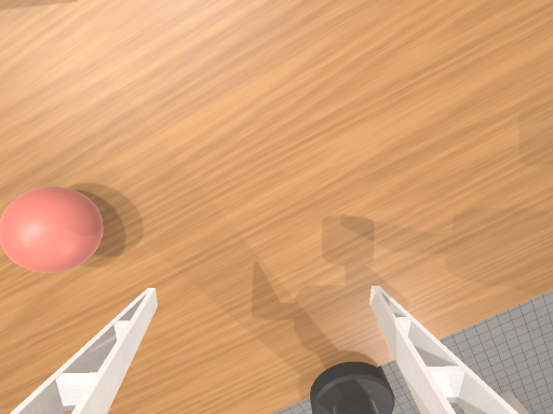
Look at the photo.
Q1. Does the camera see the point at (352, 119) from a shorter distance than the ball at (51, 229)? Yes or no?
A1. No.

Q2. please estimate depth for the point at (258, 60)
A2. 0.251 m.

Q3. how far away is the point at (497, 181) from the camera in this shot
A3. 0.292 m.

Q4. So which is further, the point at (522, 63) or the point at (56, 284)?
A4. The point at (56, 284).

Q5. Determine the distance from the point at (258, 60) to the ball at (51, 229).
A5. 0.192 m.

